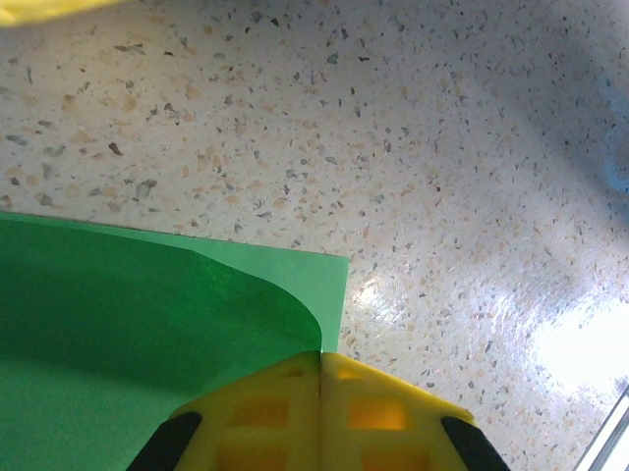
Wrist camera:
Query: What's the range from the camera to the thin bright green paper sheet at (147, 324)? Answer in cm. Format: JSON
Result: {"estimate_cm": 10.1}
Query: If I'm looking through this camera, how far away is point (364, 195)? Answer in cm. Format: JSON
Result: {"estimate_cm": 13.1}
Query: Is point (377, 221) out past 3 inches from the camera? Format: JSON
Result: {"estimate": true}
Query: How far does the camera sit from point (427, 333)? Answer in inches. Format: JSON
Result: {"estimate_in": 5.8}
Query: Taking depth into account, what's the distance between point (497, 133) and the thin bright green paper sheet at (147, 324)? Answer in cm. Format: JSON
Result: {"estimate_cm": 14.9}
